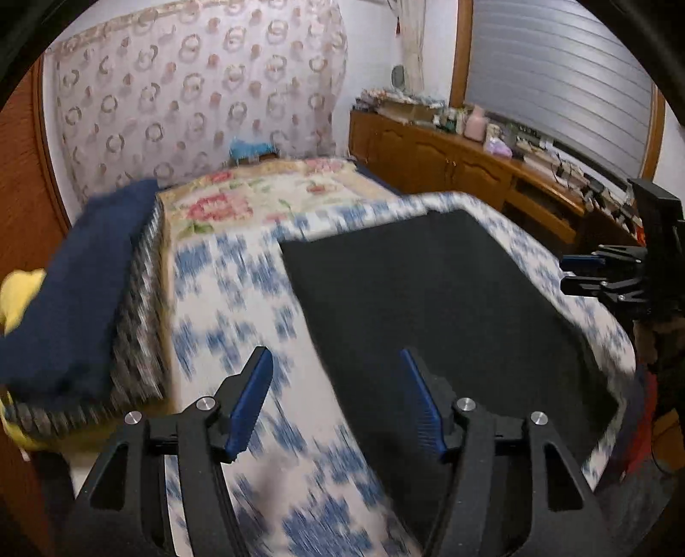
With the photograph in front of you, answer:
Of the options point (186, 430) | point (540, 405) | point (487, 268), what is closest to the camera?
point (186, 430)

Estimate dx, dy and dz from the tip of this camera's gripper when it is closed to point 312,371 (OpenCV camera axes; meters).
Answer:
(-0.018, 0.027, 0.062)

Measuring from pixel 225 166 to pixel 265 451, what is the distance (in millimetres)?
1967

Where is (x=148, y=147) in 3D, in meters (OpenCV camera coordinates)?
(-1.271, -0.950, 1.260)

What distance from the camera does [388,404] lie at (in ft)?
0.551

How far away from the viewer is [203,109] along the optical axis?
1.311 metres

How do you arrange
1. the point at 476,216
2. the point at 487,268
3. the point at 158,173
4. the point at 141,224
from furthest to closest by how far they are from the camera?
the point at 158,173
the point at 476,216
the point at 487,268
the point at 141,224

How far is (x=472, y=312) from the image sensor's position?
23.1 centimetres

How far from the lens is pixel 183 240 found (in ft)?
2.442

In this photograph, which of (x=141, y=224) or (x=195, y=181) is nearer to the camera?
(x=141, y=224)

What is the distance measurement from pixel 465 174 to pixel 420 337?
134.8 centimetres

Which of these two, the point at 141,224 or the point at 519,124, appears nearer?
the point at 141,224

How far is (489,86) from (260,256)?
1914 millimetres

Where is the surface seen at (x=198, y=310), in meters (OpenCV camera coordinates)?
(-0.131, 0.021, 0.227)

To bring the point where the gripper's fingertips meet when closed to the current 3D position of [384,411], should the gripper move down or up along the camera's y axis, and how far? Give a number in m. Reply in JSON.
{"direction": "down", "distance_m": 0.049}

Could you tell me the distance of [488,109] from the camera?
1.248 metres

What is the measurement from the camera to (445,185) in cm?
136.6

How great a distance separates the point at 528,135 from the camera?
111.3cm

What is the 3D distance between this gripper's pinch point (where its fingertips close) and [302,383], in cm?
6.9

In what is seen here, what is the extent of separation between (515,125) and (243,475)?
190.2cm

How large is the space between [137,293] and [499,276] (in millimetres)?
358

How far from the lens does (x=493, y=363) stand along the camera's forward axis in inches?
7.49

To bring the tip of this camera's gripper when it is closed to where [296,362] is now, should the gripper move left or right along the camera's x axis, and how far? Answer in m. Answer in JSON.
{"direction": "left", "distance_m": 0.030}

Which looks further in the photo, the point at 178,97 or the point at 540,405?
the point at 178,97

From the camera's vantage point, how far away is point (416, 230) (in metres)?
0.319

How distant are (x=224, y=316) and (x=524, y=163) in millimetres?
1655

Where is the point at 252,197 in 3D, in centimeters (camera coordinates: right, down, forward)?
(-33.7, -36.6, 98.5)
